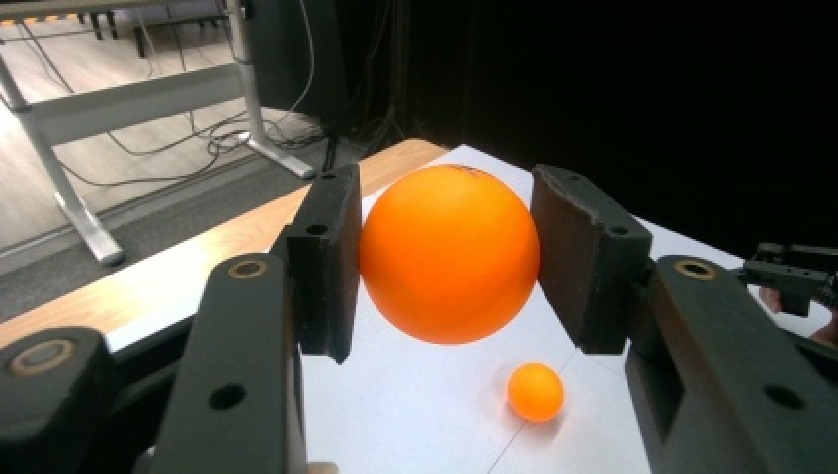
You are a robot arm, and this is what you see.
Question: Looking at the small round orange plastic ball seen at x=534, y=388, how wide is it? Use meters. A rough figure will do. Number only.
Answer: 0.04

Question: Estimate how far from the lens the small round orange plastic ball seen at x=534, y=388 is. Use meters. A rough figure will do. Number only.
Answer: 0.30

